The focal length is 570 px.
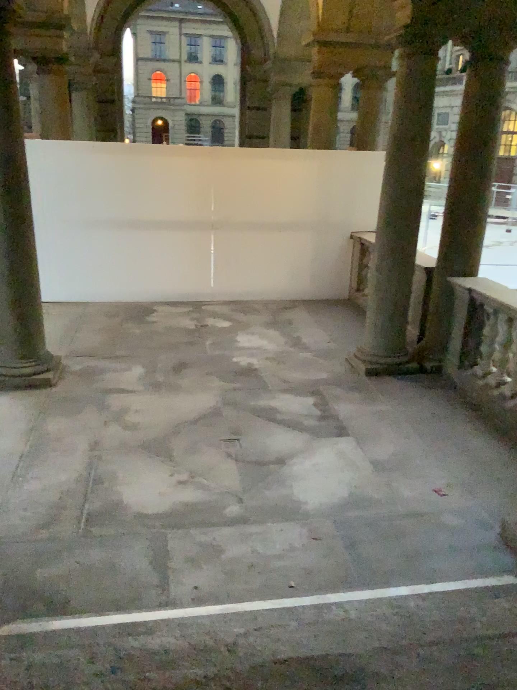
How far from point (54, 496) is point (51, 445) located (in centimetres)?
66

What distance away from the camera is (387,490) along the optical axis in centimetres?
383

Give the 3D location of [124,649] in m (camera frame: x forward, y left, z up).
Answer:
(2.24, 0.52, -1.22)

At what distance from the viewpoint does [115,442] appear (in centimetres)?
430

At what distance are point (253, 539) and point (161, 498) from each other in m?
0.69

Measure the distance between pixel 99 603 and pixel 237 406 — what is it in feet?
7.80

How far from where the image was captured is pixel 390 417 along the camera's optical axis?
4.84 metres

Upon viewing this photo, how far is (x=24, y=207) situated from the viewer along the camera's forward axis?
4906mm

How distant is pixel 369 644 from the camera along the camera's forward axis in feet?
7.12

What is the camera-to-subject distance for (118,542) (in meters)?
3.23

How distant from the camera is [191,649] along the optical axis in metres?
2.24

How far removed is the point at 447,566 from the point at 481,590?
1.35 feet

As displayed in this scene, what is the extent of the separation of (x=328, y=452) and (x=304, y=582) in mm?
1425

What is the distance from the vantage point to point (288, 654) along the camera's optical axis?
214cm

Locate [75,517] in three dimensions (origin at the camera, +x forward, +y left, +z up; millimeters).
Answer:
(3430, 1093, -1080)

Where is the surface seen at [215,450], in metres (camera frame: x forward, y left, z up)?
(4.27, 0.31, -0.84)

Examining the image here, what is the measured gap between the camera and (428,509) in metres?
3.63
